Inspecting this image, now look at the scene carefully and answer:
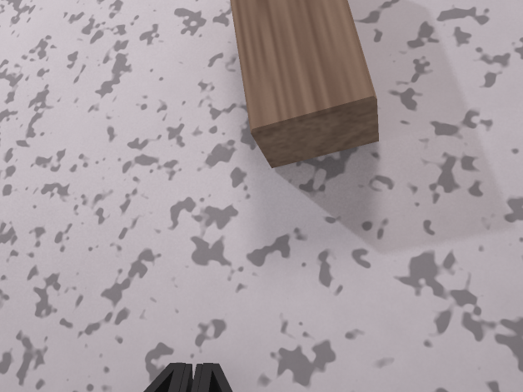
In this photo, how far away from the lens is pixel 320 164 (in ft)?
0.412

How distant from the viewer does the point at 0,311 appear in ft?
0.449

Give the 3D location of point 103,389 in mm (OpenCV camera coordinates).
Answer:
(-43, 53, 119)

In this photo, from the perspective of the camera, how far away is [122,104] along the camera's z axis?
0.504ft

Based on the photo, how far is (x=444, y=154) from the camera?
0.383 feet

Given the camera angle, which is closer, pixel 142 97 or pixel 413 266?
pixel 413 266

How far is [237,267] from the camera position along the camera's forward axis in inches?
4.77

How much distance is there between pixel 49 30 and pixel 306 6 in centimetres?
11.7

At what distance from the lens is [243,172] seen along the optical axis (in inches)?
5.17

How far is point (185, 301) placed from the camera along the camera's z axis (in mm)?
122

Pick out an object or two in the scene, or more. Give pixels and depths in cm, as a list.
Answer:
- block [303, 77]: 11.0 cm

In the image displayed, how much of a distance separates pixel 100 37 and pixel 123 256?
9.0 centimetres

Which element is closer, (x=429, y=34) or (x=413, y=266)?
(x=413, y=266)

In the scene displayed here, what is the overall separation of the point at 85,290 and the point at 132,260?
0.017 metres

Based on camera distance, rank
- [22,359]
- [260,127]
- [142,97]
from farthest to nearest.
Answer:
[142,97] → [22,359] → [260,127]

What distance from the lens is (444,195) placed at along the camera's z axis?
0.371 ft

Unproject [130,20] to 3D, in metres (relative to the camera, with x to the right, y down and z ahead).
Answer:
(-0.050, -0.067, 0.167)
